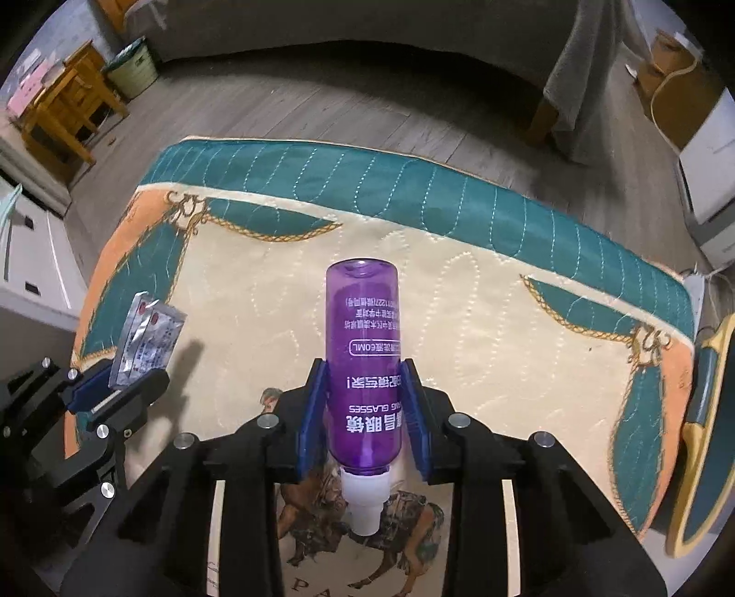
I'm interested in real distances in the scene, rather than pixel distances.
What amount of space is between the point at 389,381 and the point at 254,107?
712mm

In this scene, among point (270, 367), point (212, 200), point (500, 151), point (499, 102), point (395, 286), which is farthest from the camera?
point (499, 102)

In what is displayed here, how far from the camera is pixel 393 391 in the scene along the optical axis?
10.7 centimetres

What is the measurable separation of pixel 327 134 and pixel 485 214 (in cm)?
45.5

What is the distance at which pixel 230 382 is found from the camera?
137 millimetres

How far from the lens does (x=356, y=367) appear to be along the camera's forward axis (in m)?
0.10

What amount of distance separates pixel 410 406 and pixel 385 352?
0.02m

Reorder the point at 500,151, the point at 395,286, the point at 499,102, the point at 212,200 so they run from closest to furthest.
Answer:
the point at 395,286
the point at 212,200
the point at 500,151
the point at 499,102

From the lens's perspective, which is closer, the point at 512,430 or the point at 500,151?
the point at 512,430

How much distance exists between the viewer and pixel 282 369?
0.450 ft

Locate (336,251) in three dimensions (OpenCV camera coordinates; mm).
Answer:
(-14, -25, 145)

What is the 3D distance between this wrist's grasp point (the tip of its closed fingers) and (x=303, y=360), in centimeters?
3.3

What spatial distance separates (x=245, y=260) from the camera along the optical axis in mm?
151

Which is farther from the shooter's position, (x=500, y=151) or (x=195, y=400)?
(x=500, y=151)

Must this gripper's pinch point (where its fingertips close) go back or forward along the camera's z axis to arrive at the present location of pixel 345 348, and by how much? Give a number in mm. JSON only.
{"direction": "back", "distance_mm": 22}

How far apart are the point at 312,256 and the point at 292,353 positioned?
0.05 m

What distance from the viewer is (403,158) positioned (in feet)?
0.51

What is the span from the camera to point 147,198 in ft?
0.56

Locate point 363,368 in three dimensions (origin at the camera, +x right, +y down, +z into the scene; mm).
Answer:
(0, 26, 105)

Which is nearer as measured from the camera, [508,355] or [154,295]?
[508,355]

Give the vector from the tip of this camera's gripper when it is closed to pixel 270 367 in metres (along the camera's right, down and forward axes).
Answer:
(-0.049, -0.002, 0.009)

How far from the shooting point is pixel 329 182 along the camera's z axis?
5.96 inches

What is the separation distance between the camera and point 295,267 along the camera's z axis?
147mm

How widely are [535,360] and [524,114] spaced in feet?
2.12

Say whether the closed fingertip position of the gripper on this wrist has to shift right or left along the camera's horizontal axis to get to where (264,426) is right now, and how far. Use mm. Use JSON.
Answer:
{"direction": "left", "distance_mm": 30}

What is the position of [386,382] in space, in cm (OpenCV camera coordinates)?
(0.9, 3.2, 10.6)

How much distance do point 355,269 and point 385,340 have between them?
0.03m
